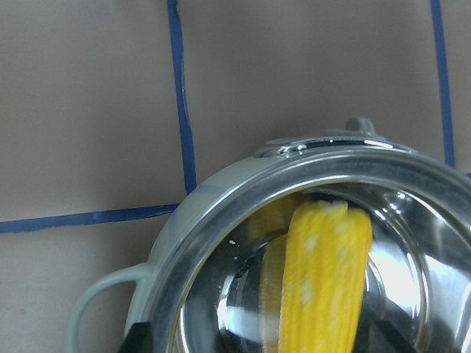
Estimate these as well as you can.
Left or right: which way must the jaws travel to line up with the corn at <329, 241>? right
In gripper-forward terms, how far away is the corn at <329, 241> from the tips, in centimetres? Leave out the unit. 7.2
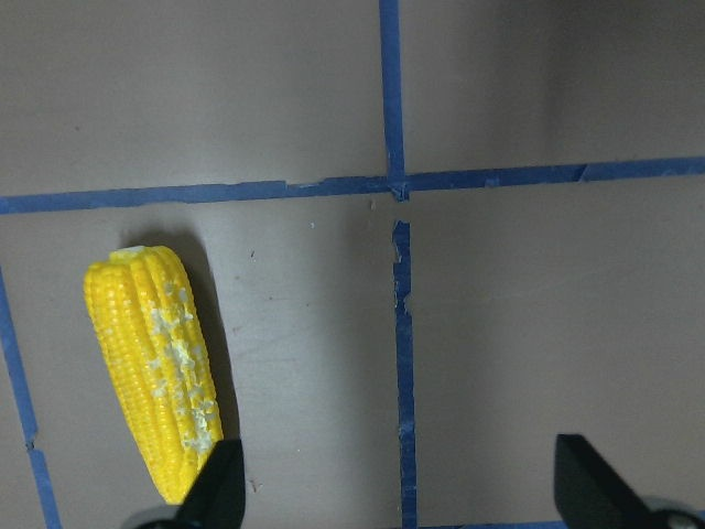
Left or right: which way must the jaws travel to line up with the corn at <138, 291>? left
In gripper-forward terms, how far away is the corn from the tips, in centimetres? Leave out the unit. 9.9
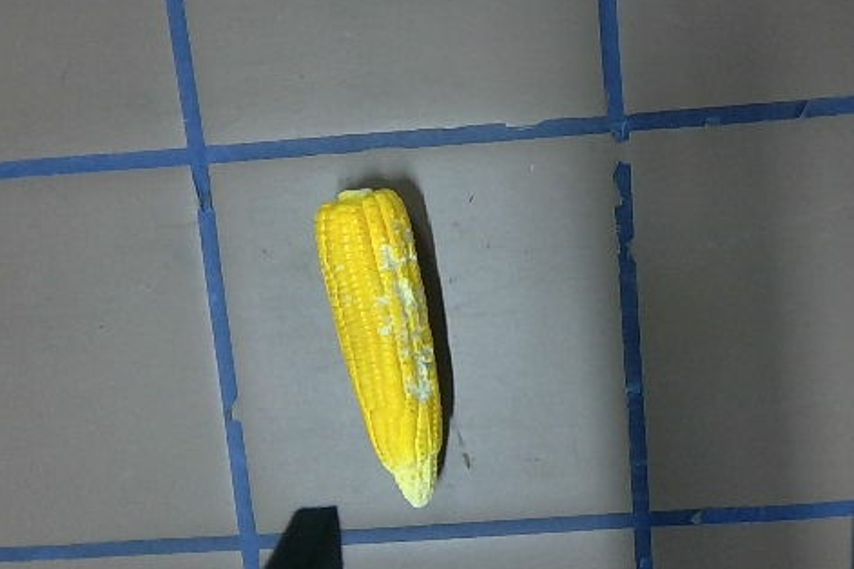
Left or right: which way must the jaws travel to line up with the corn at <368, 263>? left
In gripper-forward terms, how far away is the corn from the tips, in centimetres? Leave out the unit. 27.9
